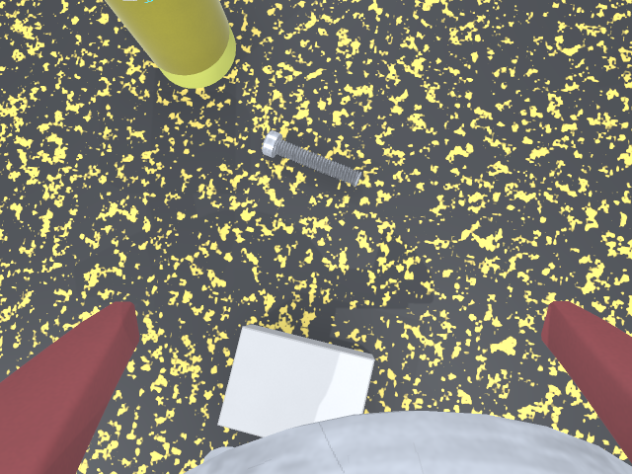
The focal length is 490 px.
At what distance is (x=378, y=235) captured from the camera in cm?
23.8

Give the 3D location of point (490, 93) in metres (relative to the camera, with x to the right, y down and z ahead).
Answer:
(0.087, -0.072, 0.244)

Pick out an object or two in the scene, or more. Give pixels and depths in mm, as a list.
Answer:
- block (291, 382): 209 mm
- bolt (307, 158): 235 mm

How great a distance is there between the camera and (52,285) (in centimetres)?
24.4

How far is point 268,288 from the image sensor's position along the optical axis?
0.780 feet

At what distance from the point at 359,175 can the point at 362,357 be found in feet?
0.28

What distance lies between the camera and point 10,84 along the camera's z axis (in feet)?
0.85

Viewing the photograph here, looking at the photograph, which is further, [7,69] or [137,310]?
[7,69]

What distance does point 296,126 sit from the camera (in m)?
0.25

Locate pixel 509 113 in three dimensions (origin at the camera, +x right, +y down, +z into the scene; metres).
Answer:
(0.096, -0.061, 0.242)

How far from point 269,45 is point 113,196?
4.38 inches

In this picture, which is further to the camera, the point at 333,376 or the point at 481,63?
the point at 481,63

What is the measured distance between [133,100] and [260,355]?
0.486 feet

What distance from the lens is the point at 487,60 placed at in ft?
0.81

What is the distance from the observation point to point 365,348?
0.759 ft

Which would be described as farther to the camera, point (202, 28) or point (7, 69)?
point (7, 69)

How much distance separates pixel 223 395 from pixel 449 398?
106 mm

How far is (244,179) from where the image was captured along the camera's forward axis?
0.25 metres
